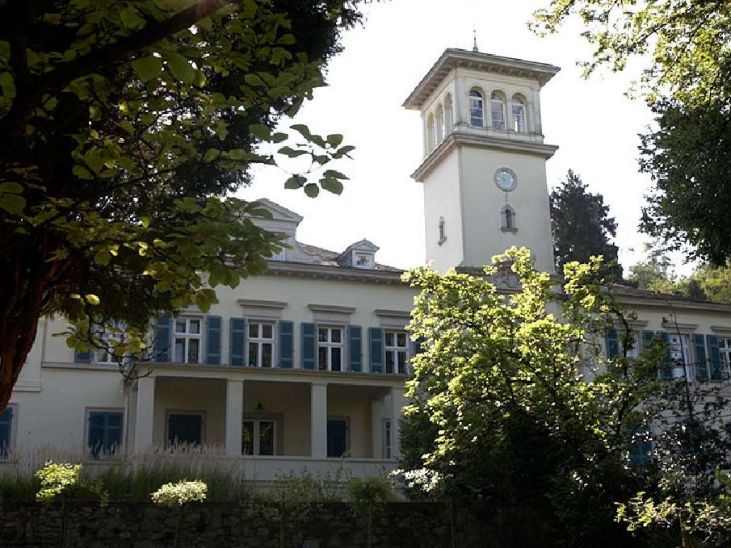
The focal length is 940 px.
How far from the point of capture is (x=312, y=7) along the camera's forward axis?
9.21 meters

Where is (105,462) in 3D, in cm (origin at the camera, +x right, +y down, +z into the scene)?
(-513, 373, 1860)

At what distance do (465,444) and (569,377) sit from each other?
8.17 feet

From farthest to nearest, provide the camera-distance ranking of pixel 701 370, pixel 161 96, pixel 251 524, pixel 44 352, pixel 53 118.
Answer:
pixel 701 370 → pixel 44 352 → pixel 251 524 → pixel 161 96 → pixel 53 118

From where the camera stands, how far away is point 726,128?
16.7m

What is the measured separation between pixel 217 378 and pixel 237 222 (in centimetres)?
2049

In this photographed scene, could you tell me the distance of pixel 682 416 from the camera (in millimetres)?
18240

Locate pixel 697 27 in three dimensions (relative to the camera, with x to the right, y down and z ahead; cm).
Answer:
(548, -408, 1537)

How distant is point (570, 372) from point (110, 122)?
13.1 meters

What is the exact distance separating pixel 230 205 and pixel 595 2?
11690 millimetres

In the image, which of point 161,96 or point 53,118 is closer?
point 53,118

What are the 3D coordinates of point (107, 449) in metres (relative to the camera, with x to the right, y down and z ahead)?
(-7.07, 4.84, 25.92)

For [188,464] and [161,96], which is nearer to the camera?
[161,96]

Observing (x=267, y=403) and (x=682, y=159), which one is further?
(x=267, y=403)

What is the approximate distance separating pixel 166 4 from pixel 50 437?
2344cm

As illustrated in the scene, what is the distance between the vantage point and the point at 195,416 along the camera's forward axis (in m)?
27.6

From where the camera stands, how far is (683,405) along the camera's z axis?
17.8 meters

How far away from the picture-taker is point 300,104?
243 inches

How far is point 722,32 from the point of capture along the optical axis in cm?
1528

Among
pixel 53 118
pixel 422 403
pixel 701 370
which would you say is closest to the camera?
pixel 53 118

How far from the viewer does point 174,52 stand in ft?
14.4

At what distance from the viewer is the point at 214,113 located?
764 cm

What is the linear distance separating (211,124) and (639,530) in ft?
37.9
